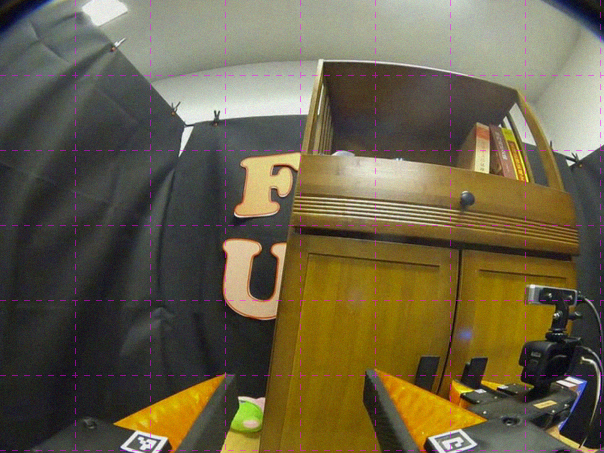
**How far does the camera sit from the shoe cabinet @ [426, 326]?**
352 millimetres

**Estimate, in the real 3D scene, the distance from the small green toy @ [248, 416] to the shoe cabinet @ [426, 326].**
533 millimetres

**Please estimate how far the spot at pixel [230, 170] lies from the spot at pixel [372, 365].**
1031 millimetres

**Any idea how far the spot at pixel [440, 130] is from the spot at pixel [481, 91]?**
259 millimetres

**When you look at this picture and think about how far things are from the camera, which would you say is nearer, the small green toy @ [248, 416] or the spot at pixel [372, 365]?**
the spot at pixel [372, 365]

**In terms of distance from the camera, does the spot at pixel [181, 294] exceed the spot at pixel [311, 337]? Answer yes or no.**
yes

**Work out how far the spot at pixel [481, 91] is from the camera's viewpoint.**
568 millimetres

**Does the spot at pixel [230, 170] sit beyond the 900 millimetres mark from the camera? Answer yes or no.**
yes

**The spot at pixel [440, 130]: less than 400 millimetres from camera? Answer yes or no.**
no

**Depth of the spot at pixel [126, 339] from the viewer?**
687 millimetres

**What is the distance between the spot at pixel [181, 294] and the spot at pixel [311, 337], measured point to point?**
728 millimetres

